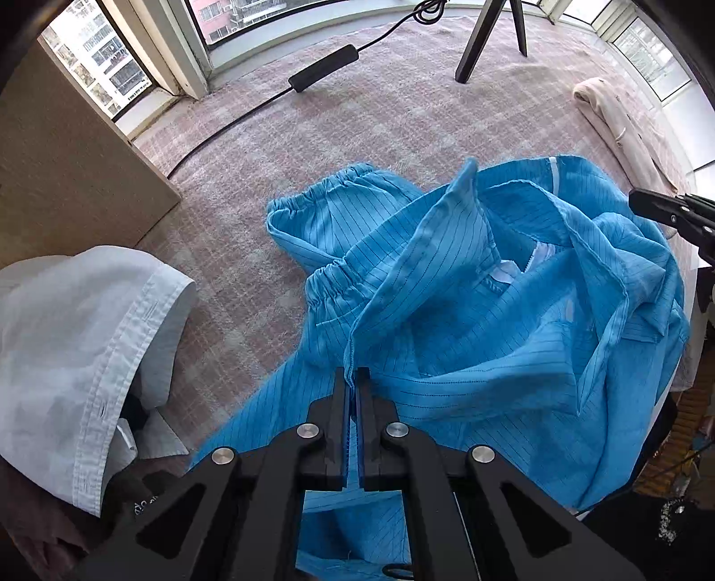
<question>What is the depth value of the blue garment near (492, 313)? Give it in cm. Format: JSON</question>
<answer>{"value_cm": 14.7}</answer>
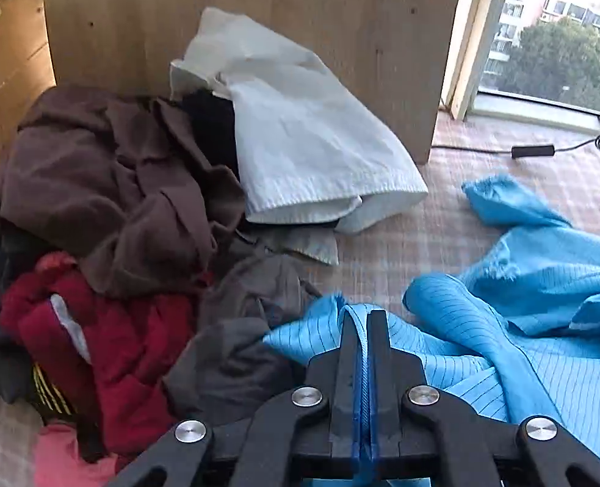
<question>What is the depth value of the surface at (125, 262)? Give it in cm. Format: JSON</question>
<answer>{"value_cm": 23.2}</answer>
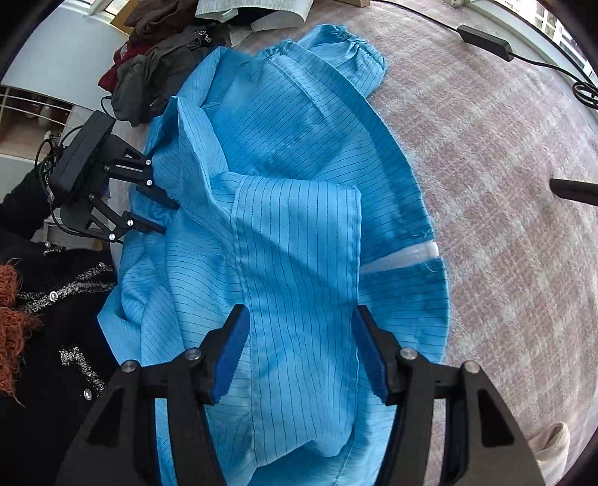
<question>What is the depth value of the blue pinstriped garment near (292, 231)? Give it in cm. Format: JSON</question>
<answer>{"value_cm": 12.5}</answer>
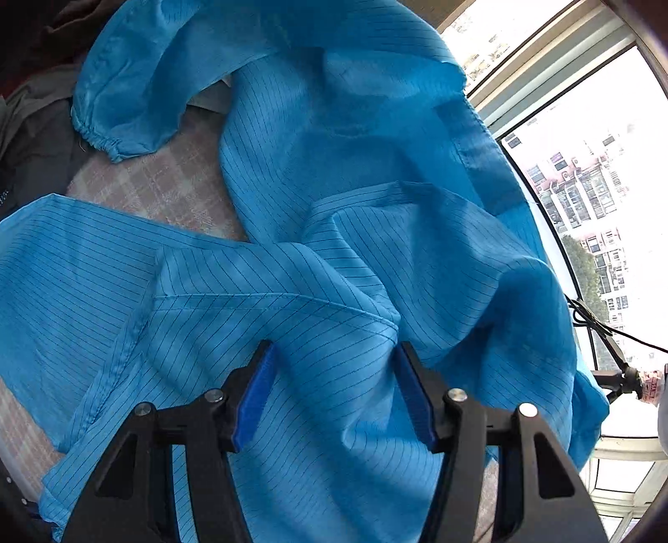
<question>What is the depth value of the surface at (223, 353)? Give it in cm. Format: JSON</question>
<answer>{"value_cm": 11.5}</answer>
